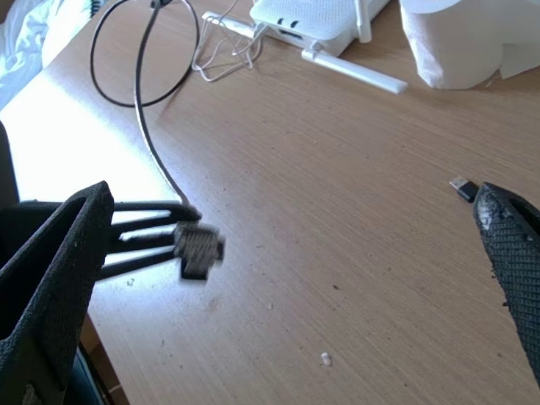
the bed located at (28, 12) rearward offset from the wooden desk located at (342, 298) (inches) = 60.2
camera-nearest of the point at (95, 167) and the point at (416, 181) = point at (416, 181)
closest to lens, the toilet-paper roll located at (450, 20) or the point at (489, 293) = point at (489, 293)
camera-to-point at (531, 96) distance (inches) = 16.8
camera-to-point at (224, 44) distance (inches) = 29.3
d(the point at (416, 181), the bed located at (28, 12)) (inches) = 80.3
deeper of the point at (63, 142) and the point at (234, 217) = point at (63, 142)
